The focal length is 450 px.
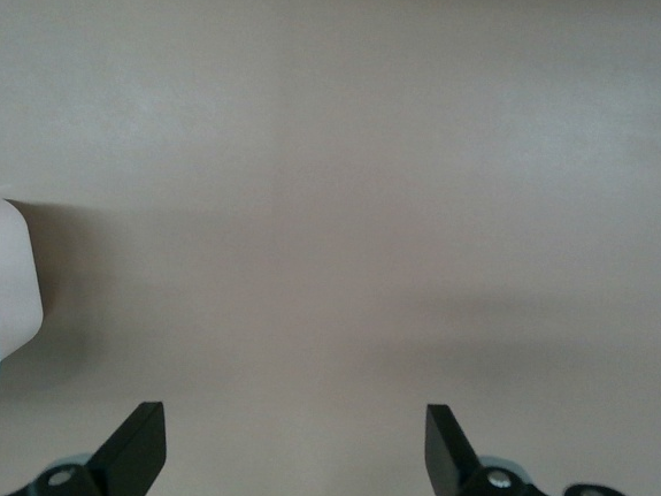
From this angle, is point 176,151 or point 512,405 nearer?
point 176,151

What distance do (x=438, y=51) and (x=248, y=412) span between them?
1.782 ft

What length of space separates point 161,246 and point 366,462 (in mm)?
417

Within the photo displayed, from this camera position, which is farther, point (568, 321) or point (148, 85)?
point (568, 321)

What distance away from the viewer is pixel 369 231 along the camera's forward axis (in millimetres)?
590

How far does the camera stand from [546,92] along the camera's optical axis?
1.880 feet

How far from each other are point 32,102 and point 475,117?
558 mm

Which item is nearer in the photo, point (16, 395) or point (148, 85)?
point (148, 85)

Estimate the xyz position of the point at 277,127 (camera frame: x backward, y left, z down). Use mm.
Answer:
(-567, 67, -153)

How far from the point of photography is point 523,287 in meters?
0.61

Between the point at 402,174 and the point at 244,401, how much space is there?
0.38m

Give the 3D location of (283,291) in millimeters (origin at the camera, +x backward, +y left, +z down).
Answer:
(-597, 63, 59)

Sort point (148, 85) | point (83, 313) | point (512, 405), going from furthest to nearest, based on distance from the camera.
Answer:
point (512, 405) → point (83, 313) → point (148, 85)

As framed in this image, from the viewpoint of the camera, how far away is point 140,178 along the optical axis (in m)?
0.57

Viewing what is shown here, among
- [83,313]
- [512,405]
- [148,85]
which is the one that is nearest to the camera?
[148,85]

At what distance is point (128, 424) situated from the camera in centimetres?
14.7

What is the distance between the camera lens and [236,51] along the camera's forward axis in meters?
0.55

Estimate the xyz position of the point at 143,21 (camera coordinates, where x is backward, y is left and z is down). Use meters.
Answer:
(-0.543, 0.229, -0.277)

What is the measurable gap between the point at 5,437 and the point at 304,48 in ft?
2.19

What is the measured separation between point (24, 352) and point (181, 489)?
0.29 metres

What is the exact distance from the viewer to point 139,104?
556 millimetres

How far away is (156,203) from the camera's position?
1.882 feet

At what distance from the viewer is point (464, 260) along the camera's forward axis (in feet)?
1.97
